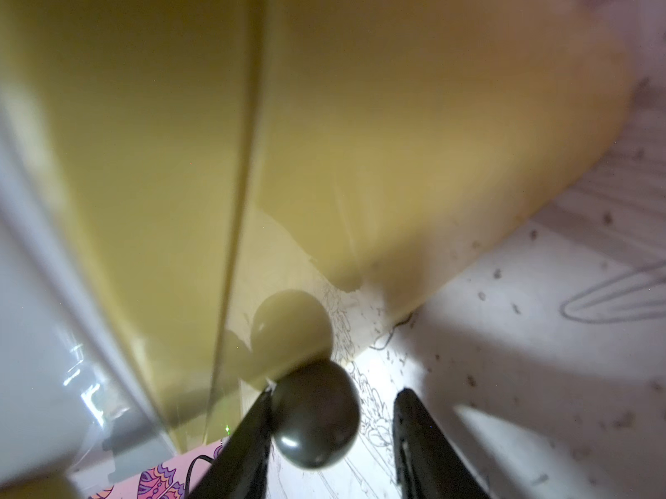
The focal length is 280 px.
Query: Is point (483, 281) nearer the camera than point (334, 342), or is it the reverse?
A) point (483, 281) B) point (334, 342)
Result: A
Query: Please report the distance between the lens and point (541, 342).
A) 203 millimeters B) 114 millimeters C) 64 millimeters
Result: C
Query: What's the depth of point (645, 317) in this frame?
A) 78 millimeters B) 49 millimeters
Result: B
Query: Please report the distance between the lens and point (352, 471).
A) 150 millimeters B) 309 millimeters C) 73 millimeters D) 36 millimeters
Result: A
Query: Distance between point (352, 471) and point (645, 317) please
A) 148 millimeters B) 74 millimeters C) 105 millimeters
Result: A
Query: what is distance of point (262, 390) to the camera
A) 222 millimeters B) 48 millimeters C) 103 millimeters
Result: C
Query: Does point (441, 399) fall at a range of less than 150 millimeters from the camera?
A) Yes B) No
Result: A
